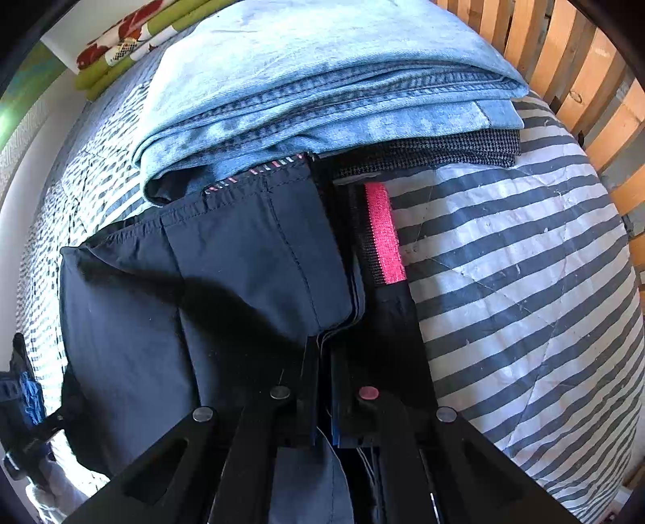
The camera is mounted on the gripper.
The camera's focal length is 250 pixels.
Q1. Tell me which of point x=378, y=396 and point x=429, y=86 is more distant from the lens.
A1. point x=429, y=86

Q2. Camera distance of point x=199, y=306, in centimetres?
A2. 13.6

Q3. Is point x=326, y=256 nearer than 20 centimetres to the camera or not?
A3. Yes.

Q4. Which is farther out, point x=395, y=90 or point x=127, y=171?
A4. point x=127, y=171

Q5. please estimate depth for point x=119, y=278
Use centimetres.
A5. 14.5

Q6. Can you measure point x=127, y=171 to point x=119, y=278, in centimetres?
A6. 18.5

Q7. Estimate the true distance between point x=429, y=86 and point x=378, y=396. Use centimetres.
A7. 14.4

